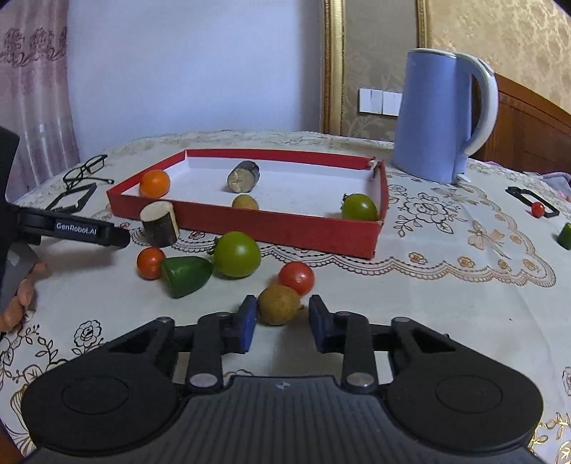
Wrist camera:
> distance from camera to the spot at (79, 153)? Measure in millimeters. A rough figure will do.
Approximately 1037 millimeters
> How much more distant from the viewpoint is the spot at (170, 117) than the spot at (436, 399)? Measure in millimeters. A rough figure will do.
Approximately 923 millimeters
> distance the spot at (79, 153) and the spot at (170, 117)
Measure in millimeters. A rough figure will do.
Approximately 585 millimeters
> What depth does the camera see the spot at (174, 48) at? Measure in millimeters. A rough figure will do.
Approximately 817 millimeters
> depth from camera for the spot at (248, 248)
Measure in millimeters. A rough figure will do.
Approximately 188 millimeters
